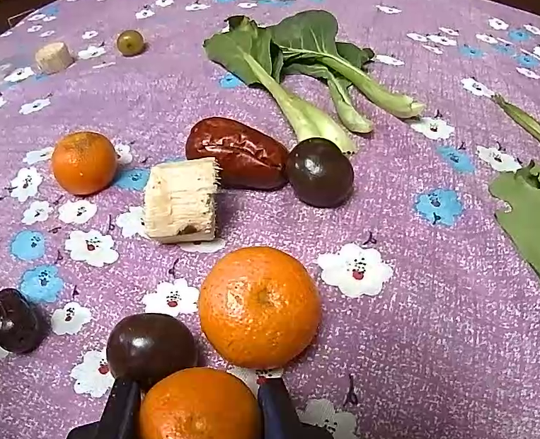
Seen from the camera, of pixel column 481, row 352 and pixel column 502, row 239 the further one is pixel column 502, row 239.
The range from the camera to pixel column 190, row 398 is 9.7 cm.
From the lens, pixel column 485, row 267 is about 15.7 cm away.
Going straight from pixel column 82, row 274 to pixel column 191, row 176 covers 5.9 cm.
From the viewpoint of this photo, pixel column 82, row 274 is 16.2 cm away.
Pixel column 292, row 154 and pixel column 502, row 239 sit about 9.4 cm from each other.
